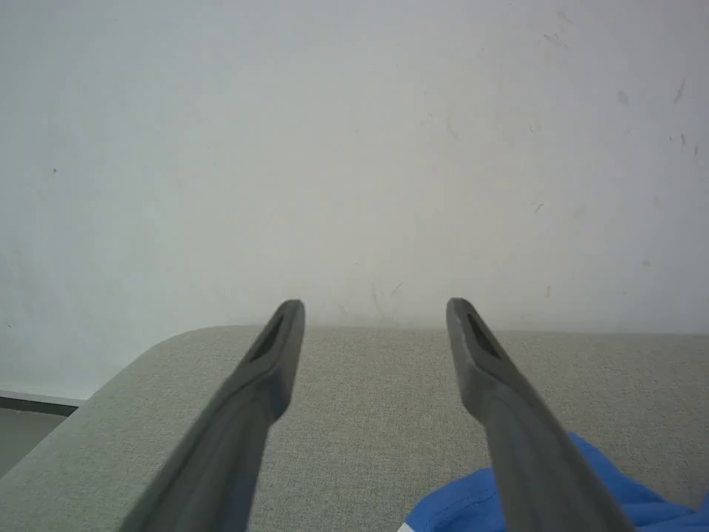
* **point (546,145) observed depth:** 41.3 cm
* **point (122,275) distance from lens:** 65.6 cm
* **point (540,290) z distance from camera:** 50.4 cm
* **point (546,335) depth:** 39.8 cm
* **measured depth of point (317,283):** 58.1 cm
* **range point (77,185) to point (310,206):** 37.4 cm
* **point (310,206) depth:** 52.1 cm
